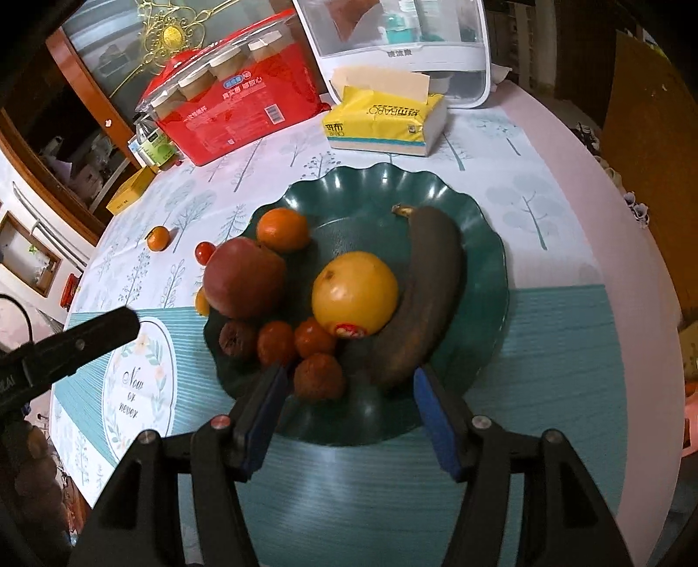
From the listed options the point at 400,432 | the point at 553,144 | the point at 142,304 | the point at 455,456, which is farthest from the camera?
the point at 142,304

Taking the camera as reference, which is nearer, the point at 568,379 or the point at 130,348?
the point at 568,379

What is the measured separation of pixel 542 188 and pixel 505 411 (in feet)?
0.725

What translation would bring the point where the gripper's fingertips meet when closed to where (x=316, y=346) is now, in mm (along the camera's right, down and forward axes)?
(-22, -7, 37)

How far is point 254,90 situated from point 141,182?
18.45 inches

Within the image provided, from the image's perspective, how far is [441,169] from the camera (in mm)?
247

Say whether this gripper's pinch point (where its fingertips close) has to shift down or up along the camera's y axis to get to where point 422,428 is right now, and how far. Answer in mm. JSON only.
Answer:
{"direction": "down", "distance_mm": 45}

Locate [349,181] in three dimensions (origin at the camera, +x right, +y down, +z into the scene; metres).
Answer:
(-0.001, -0.116, 0.241)

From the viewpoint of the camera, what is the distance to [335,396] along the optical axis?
0.152m

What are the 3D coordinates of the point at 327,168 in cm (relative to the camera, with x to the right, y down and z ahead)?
(-2.7, -16.1, 29.6)

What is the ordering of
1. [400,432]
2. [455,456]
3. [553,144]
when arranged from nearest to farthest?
1. [455,456]
2. [400,432]
3. [553,144]

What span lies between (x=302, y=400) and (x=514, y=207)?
244 mm

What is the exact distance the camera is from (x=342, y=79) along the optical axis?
0.836 ft

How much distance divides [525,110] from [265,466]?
562 millimetres

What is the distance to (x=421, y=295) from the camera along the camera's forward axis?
15.5 centimetres

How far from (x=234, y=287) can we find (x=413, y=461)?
0.166m

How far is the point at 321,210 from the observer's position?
9.82 inches

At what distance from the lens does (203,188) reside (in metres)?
0.381

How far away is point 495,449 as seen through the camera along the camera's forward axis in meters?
0.060

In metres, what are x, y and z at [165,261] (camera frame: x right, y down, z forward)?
(-0.264, -0.055, 0.315)

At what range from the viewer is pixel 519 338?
0.157 meters

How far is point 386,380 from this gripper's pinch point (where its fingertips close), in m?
0.029

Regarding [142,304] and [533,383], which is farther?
[142,304]

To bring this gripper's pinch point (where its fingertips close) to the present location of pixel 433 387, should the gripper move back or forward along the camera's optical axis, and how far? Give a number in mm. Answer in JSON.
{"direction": "back", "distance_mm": 33}

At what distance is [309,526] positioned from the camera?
135mm

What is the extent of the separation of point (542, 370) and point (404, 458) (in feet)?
0.360

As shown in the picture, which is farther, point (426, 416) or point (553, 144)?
point (553, 144)
